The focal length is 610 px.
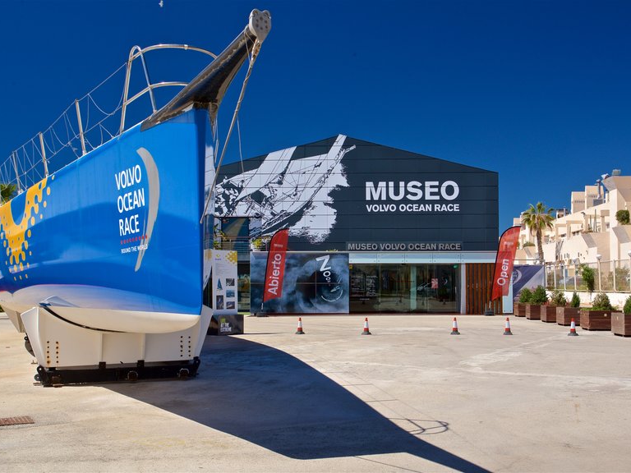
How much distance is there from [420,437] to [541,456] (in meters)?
1.29

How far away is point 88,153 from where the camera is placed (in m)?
9.22

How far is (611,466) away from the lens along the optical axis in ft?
18.2

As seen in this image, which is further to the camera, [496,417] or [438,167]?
[438,167]

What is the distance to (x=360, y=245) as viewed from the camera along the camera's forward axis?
36073 mm

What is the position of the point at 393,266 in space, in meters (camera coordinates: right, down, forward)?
(4.25, 1.62, 32.82)

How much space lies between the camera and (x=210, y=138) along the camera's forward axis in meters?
7.56

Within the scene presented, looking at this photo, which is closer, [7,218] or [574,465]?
[574,465]

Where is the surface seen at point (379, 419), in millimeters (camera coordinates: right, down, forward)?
(805, 2278, 7554)

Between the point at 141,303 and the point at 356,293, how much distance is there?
83.0 feet

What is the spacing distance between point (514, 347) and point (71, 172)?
10917 mm

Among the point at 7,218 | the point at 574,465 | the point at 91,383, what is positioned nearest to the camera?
the point at 574,465

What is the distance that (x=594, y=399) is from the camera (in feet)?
27.8

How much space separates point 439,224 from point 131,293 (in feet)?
96.5

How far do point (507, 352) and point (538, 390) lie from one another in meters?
4.82

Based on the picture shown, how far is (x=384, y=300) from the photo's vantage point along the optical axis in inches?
1294

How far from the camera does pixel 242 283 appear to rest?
3291 centimetres

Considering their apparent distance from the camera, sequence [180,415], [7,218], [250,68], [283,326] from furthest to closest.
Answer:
[283,326], [7,218], [180,415], [250,68]

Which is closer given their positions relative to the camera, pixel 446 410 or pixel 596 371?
pixel 446 410

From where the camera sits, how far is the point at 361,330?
2067 centimetres

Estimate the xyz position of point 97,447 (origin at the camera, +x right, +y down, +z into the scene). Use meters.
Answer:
(-2.26, 2.20, 6.36)

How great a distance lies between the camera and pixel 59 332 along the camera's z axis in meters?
9.37

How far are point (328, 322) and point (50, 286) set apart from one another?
16.6 meters
